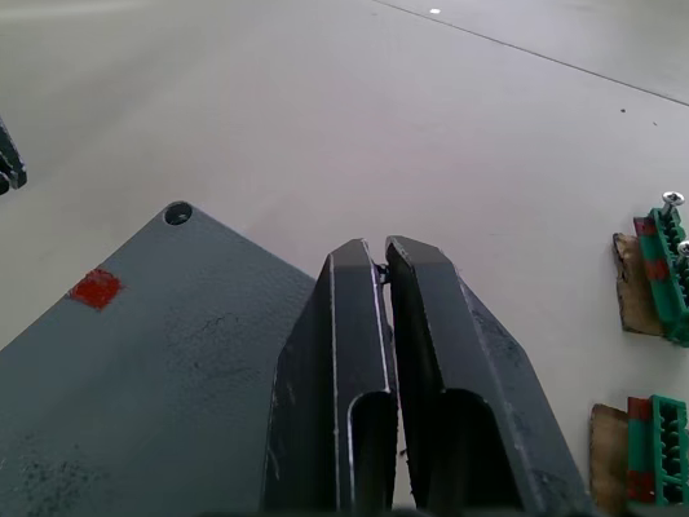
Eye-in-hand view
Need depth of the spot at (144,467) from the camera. ~10.1 centimetres.
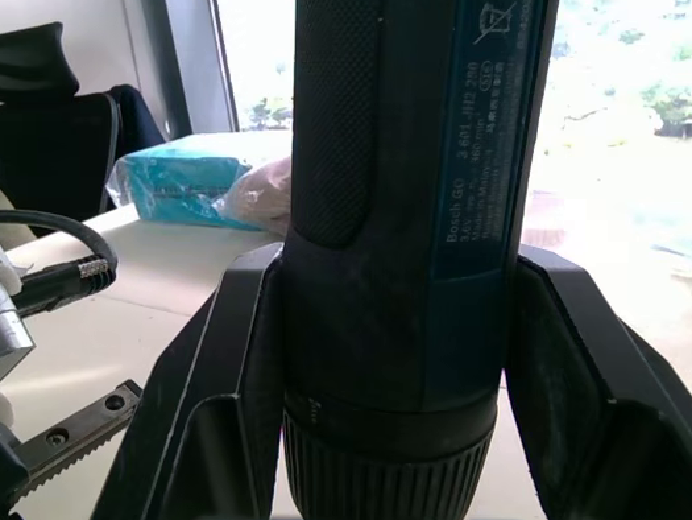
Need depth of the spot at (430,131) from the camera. ~6.3 centimetres.
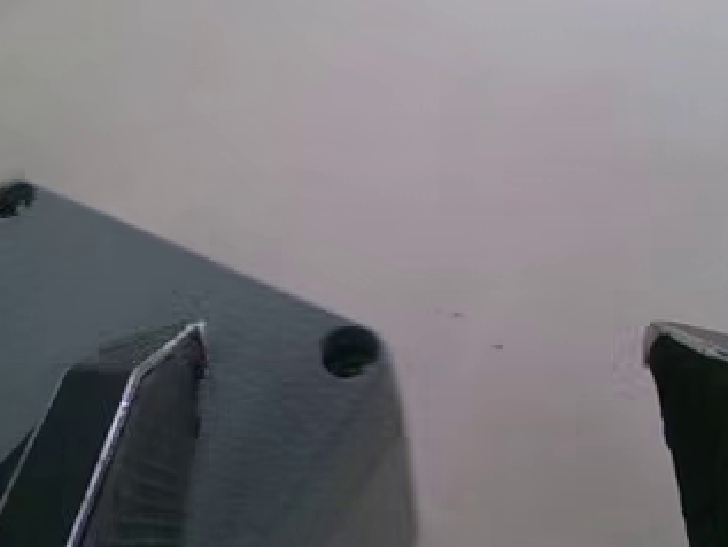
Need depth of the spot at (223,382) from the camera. ~11.0 centimetres.
